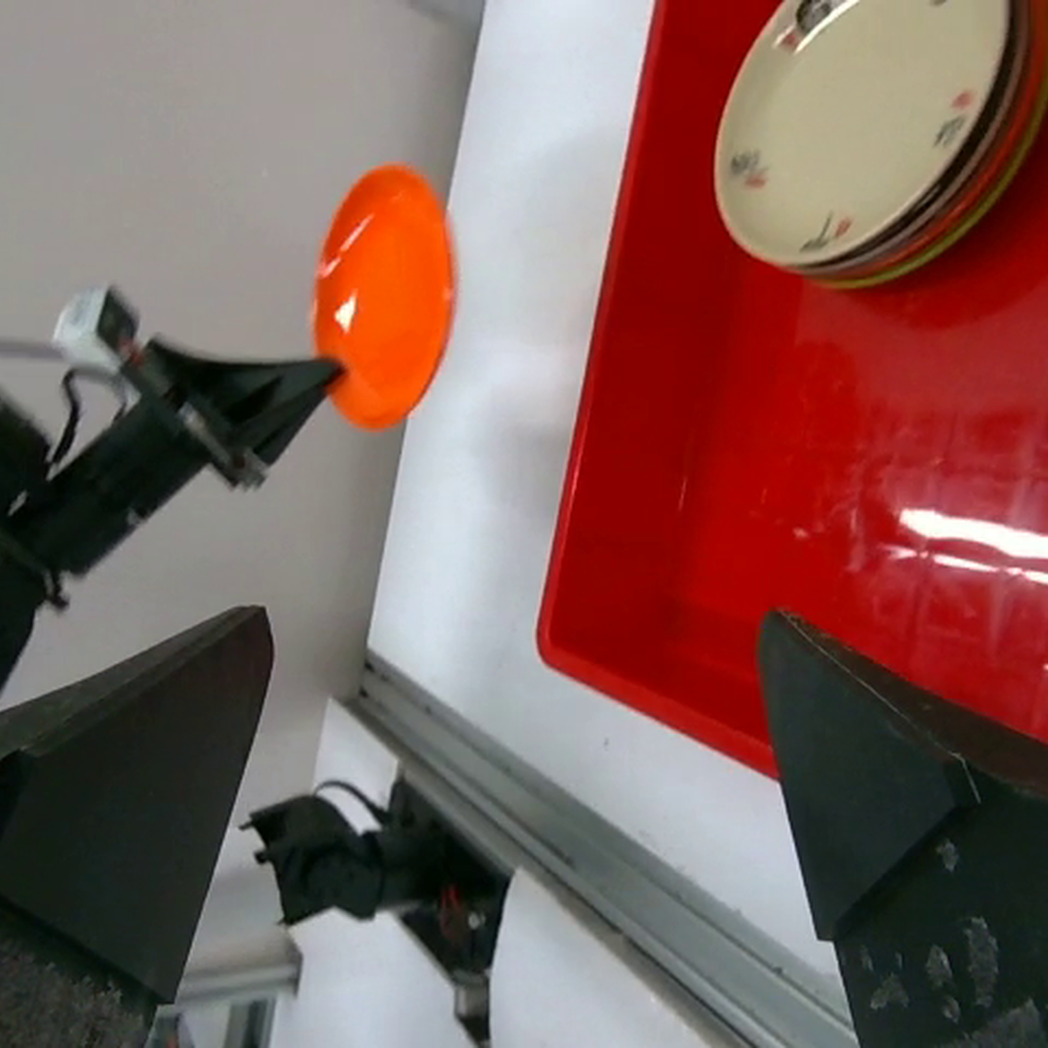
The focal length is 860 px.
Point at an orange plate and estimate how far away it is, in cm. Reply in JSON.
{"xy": [385, 278], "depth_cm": 50.7}
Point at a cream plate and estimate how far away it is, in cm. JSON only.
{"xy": [856, 99], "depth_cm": 39.7}
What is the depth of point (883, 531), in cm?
39.9
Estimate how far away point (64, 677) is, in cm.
80.4
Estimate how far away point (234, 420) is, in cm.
53.4
